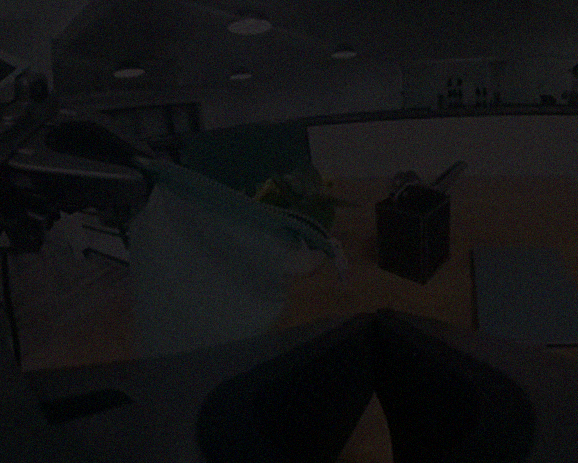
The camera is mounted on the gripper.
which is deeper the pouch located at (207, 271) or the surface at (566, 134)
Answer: the surface at (566, 134)
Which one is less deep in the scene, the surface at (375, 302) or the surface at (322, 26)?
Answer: the surface at (375, 302)
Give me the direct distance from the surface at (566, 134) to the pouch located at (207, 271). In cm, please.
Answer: roughly 99.5 centimetres
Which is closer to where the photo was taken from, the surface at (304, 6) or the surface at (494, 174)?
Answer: the surface at (494, 174)
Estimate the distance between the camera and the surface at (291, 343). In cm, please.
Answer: roughly 9.0 centimetres
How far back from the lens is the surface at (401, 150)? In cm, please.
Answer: roughly 85.0 centimetres
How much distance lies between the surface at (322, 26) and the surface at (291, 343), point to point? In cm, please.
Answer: roughly 516.3 centimetres
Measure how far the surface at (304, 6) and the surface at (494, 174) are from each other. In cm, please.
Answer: roughly 423.1 centimetres
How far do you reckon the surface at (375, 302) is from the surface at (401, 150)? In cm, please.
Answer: roughly 65.2 centimetres
